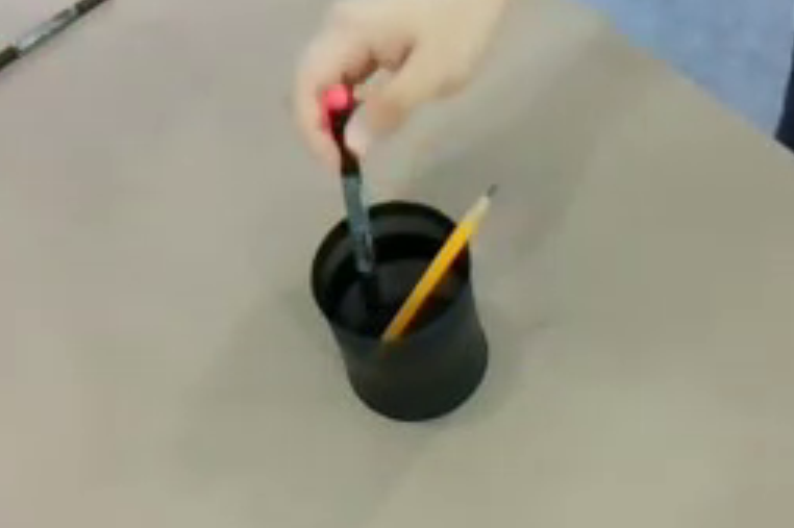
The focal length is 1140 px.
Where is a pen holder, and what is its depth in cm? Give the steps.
Position in the image: (414, 379)
Opposite edges: (372, 228), (451, 412)
Size in pixels = √((451 − 372)² + (412 − 228)²) = 200 px
Actual size ≈ 11.1 cm
Distance = focal length × actual size ÷ size in pixels = 1140 × 11.1 ÷ 200 = 63.3 cm
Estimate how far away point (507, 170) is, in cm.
70.7
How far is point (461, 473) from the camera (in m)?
0.62
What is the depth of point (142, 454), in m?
0.65
